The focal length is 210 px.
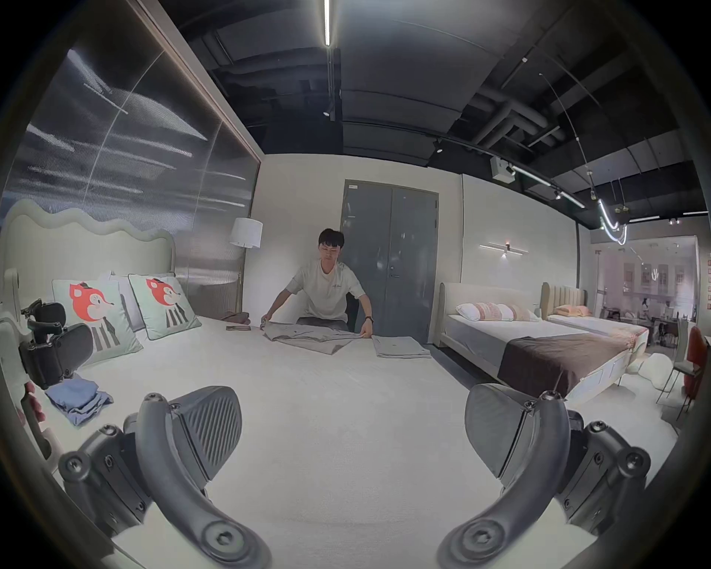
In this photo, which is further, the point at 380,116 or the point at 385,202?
the point at 385,202

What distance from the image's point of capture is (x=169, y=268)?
126.3 cm

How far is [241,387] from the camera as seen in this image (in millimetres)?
573

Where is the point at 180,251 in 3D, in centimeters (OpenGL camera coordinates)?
(-157.8, 30.3, -147.0)

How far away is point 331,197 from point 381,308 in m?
1.722

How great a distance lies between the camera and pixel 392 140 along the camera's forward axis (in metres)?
2.379

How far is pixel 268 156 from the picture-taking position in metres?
2.754

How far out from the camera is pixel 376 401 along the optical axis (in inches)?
24.05

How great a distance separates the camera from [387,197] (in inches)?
113.42

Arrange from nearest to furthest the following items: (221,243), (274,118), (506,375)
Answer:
(506,375)
(221,243)
(274,118)

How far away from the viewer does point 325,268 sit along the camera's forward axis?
63.58 inches

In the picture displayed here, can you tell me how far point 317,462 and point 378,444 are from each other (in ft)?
0.508

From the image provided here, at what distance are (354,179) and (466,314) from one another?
95.92 inches

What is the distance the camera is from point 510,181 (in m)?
2.858

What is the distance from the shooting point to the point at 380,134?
7.467ft

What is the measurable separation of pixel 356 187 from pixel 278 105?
82.56 inches

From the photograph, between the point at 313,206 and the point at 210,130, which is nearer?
the point at 210,130

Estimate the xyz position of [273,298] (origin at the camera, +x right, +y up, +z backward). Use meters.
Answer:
(-1.136, -0.192, -2.780)

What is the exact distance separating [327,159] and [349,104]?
1117mm

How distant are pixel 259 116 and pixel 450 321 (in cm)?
458.7

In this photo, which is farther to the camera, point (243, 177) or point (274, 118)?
point (274, 118)

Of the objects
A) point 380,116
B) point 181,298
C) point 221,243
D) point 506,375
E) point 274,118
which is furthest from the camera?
point 274,118

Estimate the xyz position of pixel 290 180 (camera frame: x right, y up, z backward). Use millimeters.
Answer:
(-967, 1542, -2792)
